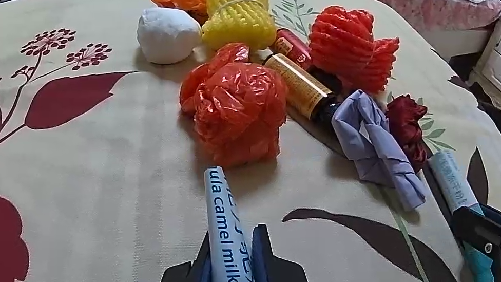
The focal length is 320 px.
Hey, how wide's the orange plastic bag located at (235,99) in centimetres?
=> 5.0 cm
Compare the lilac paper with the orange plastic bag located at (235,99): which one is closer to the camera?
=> The orange plastic bag
